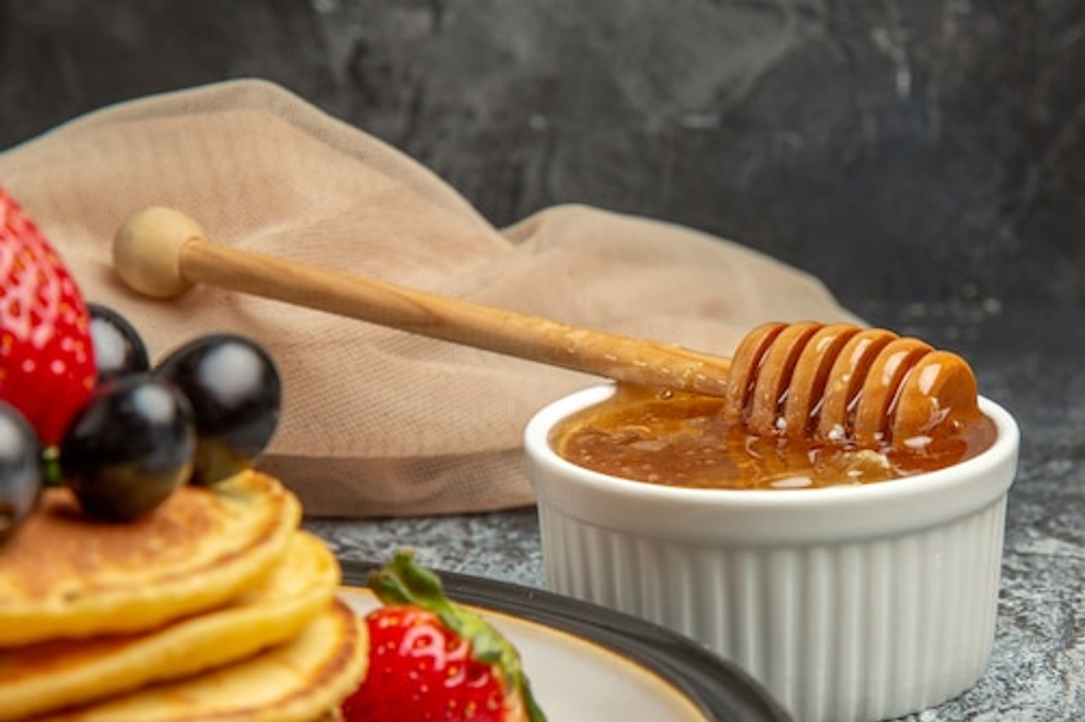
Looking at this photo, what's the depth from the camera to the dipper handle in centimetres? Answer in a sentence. The camera is 55.5 centimeters from the dipper handle.
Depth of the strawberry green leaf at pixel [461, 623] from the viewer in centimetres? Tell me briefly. 41.9 centimeters, roughly.
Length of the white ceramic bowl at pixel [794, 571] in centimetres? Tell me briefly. 7.6 centimeters, roughly.
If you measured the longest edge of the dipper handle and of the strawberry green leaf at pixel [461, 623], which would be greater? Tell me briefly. Going with the dipper handle.
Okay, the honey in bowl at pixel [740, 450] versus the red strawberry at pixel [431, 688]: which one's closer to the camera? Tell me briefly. Should be the red strawberry.
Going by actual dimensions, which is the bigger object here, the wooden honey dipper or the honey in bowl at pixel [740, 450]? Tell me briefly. Probably the wooden honey dipper.
